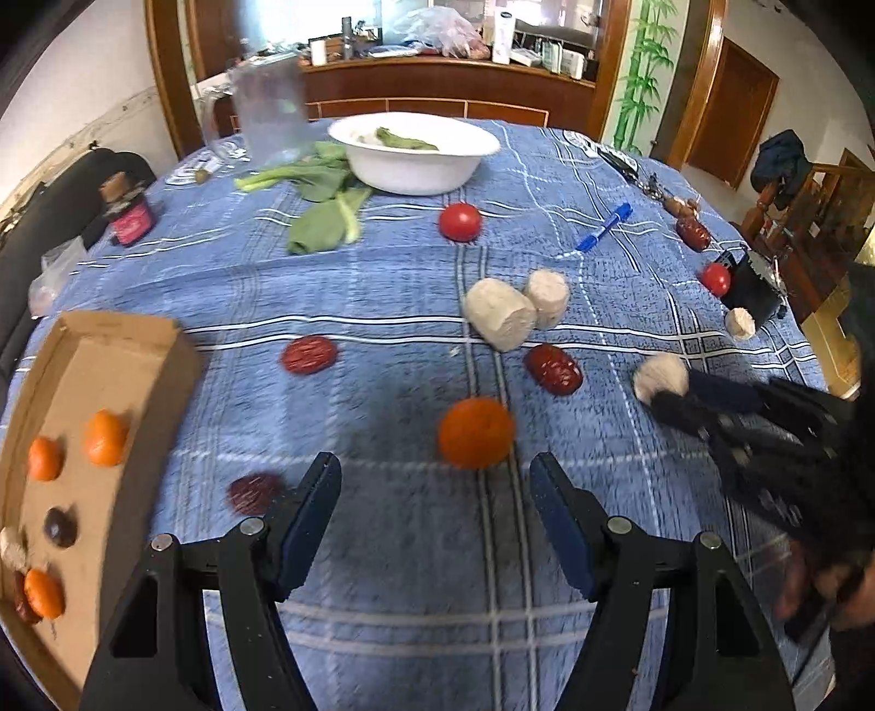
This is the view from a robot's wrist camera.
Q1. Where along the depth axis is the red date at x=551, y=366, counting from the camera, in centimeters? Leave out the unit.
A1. 16.3

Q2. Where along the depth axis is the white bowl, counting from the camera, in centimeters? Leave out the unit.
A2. 23.4

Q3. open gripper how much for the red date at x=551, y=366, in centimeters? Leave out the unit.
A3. 2.1

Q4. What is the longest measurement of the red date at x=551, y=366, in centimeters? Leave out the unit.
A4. 3.1

